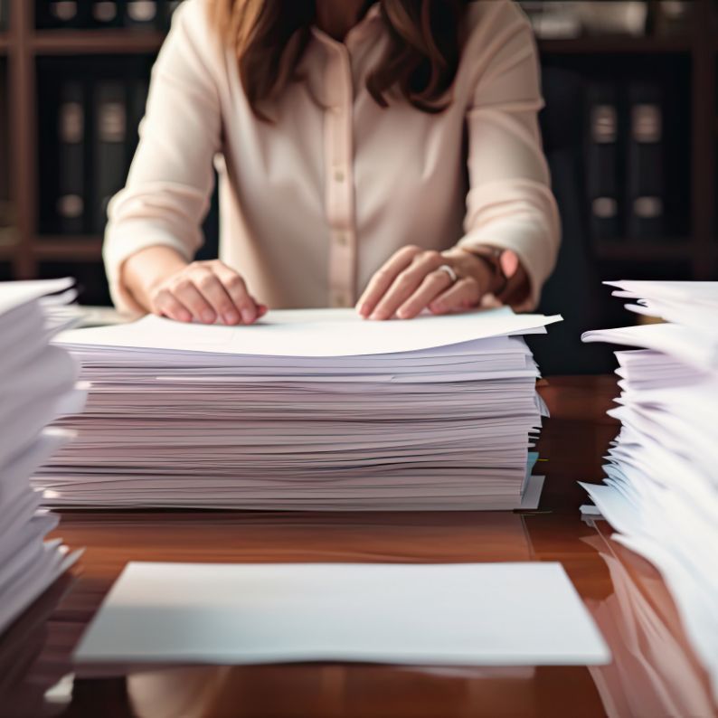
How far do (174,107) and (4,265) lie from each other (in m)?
1.60

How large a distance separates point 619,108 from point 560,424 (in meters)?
2.13

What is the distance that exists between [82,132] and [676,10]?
1753mm

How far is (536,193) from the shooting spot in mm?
1342

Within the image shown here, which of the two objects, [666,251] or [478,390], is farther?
[666,251]

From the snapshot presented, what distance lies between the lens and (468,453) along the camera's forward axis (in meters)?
0.45

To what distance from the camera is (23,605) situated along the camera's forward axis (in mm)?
327

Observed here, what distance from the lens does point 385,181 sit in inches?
59.1

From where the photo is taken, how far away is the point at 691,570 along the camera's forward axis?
34cm

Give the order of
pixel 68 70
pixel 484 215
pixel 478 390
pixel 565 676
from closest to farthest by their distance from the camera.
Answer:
pixel 565 676 → pixel 478 390 → pixel 484 215 → pixel 68 70

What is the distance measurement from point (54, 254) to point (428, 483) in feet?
7.99

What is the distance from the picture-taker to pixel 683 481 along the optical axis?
0.36 meters

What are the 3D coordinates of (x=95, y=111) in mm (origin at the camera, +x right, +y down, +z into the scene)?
(-756, -709, 2580)

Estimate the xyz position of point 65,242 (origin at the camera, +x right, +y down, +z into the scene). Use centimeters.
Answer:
(-87, -35, 267)

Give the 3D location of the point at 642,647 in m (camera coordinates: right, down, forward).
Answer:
(0.09, 0.10, 0.30)

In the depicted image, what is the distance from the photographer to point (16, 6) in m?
2.58

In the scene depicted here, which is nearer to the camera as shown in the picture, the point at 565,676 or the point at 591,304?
the point at 565,676

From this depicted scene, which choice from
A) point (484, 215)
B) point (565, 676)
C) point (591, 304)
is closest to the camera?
point (565, 676)

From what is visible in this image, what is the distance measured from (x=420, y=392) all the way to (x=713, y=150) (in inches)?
95.2

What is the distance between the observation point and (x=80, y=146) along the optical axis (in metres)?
2.60

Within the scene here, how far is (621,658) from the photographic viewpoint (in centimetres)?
29

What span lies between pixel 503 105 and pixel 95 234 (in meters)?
1.61
